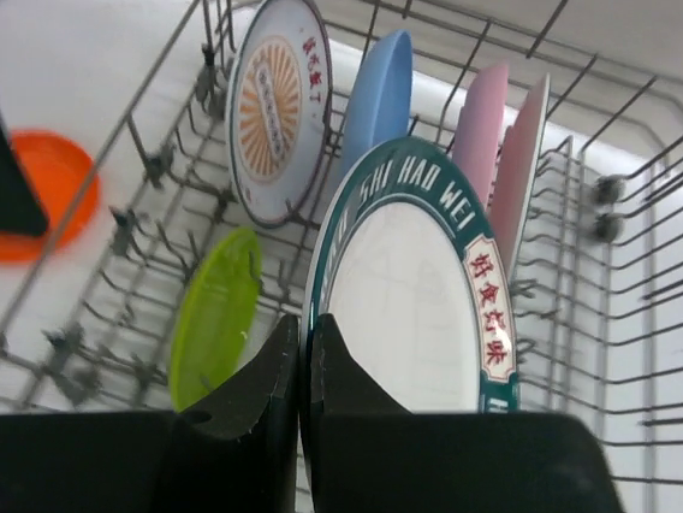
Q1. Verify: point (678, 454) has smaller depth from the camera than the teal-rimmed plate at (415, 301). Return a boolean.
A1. false

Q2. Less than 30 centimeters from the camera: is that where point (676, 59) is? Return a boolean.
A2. false

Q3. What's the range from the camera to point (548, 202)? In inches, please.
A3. 22.6 inches

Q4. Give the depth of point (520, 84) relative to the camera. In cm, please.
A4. 55.6 centimeters

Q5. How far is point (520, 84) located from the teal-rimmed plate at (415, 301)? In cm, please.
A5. 42.8 centimeters

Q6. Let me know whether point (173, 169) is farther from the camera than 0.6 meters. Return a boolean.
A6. false

